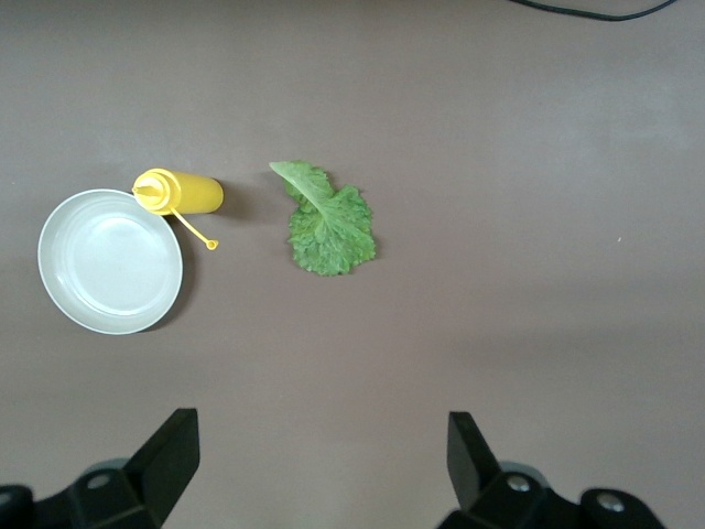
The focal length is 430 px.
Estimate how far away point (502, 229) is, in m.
0.567
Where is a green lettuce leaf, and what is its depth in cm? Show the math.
Position in the image: (332, 239)
Edges: (315, 166), (341, 273)
Size in pixels = √((341 - 315)² + (273 - 166)²) = 110 px
Physical size ≈ 14.4 cm
Depth = focal length × physical size / size in pixels = 430 × 14.4 / 110 = 56.3 cm
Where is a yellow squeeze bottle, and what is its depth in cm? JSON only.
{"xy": [165, 192], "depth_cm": 43.0}
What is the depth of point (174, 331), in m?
0.606
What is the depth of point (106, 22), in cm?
54.5
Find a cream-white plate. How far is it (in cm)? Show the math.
Position in the image: (111, 265)
Edges: (48, 218), (169, 307)
Size in pixels = √((169 - 48)² + (307 - 218)²) = 150 px
Physical size ≈ 19.8 cm
Depth = focal length × physical size / size in pixels = 430 × 19.8 / 150 = 56.8 cm
